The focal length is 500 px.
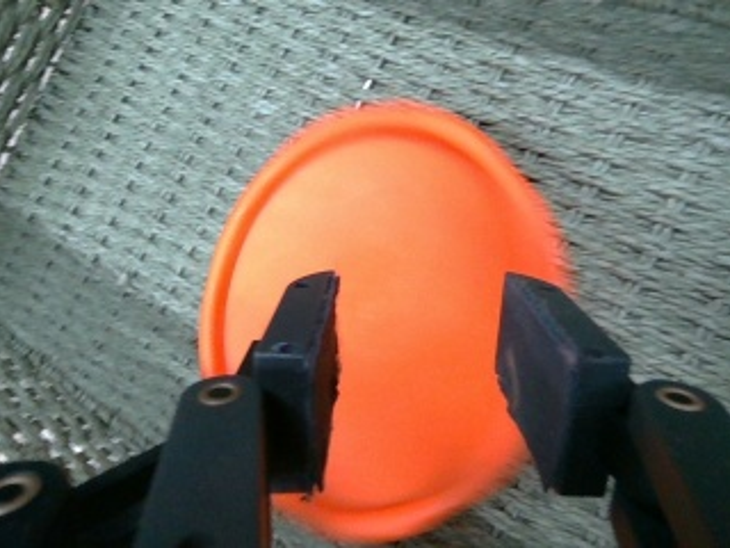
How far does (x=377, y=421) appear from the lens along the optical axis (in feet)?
0.588

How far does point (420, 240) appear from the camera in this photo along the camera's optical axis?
180mm

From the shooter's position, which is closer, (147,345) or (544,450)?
(544,450)

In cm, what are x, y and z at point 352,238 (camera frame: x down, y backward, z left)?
(-1.3, -18.9, 0.5)

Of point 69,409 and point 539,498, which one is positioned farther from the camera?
point 69,409

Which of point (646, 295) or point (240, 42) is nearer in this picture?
point (646, 295)

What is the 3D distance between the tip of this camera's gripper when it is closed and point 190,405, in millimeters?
57

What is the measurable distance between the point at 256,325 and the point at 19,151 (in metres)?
0.199

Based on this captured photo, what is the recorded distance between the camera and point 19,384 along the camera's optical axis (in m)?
0.225

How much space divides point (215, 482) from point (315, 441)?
0.94 inches

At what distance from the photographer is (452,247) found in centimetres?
17.6

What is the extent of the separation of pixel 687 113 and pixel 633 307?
71 mm

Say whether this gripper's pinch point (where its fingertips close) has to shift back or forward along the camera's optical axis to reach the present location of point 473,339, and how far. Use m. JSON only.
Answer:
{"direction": "forward", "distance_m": 0.059}

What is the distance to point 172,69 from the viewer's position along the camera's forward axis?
253mm

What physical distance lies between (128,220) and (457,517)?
0.203 meters

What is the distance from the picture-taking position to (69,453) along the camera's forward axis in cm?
19.8

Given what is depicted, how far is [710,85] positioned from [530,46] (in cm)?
6.4

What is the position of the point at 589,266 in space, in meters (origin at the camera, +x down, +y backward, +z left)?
(-0.003, -0.175, -0.080)

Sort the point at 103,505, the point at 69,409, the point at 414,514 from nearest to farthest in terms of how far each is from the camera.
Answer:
the point at 103,505
the point at 414,514
the point at 69,409

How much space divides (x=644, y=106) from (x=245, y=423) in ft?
0.588

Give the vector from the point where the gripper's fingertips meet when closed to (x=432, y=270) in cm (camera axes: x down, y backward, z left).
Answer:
(-0.8, -6.5, -1.4)

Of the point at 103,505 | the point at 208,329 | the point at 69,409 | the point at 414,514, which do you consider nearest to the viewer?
the point at 103,505

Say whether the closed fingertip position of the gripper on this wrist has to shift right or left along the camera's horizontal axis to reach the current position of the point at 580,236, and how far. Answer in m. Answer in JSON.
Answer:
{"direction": "right", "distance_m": 0.068}

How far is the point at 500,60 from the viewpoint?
195mm

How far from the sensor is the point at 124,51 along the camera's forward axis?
0.266 meters

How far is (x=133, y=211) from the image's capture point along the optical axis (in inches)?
9.80

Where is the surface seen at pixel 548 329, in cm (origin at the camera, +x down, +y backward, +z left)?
(0.9, -8.0, -3.0)
